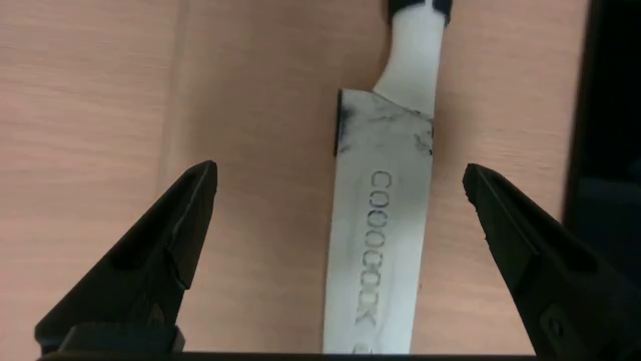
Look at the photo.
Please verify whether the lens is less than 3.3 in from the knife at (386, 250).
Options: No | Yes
No
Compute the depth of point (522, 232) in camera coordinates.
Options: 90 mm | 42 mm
90 mm
